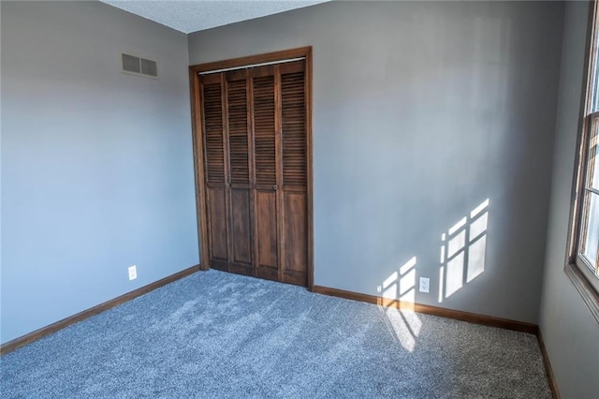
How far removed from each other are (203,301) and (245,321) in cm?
59

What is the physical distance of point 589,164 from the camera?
5.45 feet

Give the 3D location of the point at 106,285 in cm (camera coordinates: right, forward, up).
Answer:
(-165, 295, -73)

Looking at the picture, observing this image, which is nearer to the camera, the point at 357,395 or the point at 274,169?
the point at 357,395

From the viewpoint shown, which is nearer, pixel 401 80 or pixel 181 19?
pixel 401 80

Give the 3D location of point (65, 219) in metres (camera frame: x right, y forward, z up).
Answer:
(-1.78, 2.63, -0.15)

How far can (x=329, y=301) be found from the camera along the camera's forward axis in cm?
306

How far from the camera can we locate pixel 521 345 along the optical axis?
2.31 meters

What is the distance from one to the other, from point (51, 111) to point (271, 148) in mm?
1752

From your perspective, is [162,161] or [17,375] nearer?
[17,375]

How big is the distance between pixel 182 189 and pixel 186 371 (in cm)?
200

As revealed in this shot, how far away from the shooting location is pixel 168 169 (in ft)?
11.4

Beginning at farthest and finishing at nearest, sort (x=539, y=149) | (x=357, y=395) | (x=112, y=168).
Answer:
(x=112, y=168), (x=539, y=149), (x=357, y=395)

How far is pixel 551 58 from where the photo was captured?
7.23ft

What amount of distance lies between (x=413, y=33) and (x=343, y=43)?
55 centimetres

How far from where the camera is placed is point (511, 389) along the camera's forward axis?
6.25 feet

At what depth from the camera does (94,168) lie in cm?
279

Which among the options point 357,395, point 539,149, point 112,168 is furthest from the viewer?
point 112,168

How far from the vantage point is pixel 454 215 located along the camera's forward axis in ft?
8.54

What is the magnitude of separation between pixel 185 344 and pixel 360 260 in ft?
5.03

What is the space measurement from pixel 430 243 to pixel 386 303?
0.66m

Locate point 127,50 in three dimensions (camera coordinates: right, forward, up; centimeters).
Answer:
(-151, 303, 131)

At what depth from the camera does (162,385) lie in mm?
1996
